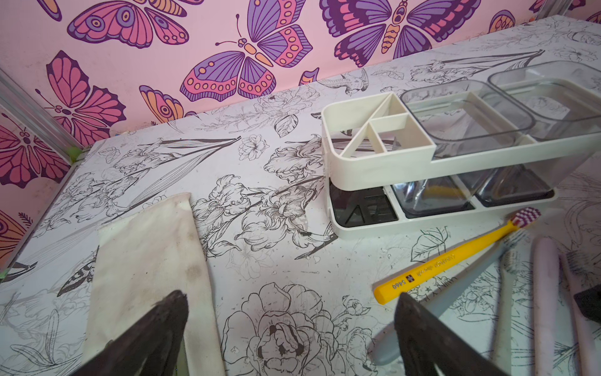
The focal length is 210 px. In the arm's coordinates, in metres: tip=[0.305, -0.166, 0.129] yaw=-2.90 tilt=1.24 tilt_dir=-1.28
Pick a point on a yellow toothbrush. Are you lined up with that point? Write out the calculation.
Yellow toothbrush: pixel (389, 290)
Where the gripper would land, going straight down: (310, 348)
Gap right in the image ≈ 0.074 m
Gap up in the image ≈ 0.036 m
Image right, in the arm's axes = (cos(yaw), sin(yaw)) = (cos(-2.90), sin(-2.90)) = (-0.971, -0.239)
Image up, in the arm's axes = (-sin(yaw), cos(yaw)) = (0.239, -0.971)
Move = gap right × image right + gap up × image up = 0.074 × (-0.971, -0.239) + 0.036 × (0.239, -0.971) = (-0.063, -0.053) m
Target = tip + move = (0.305, -0.166) + (-0.063, -0.053) = (0.242, -0.219) m
Length of the move = √((-0.063)² + (-0.053)²) = 0.082 m
Lined up (within 0.02 m)? 0.082 ≥ 0.02, so no
